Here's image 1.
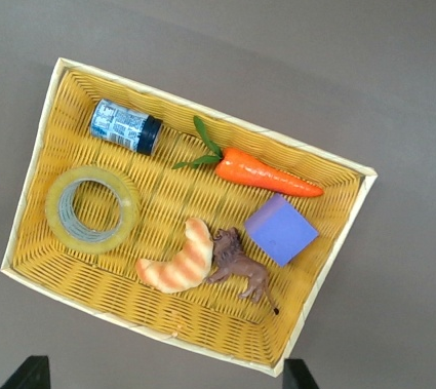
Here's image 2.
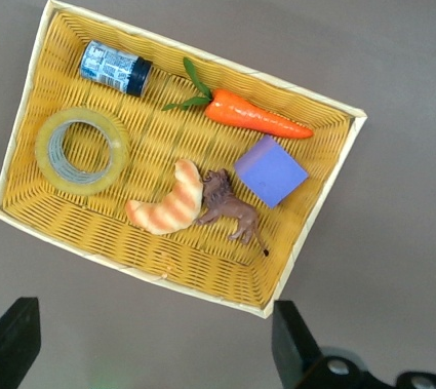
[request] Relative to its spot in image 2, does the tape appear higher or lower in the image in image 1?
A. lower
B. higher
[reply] A
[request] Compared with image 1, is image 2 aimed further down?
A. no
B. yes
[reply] B
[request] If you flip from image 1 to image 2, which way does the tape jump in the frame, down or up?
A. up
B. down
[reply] A
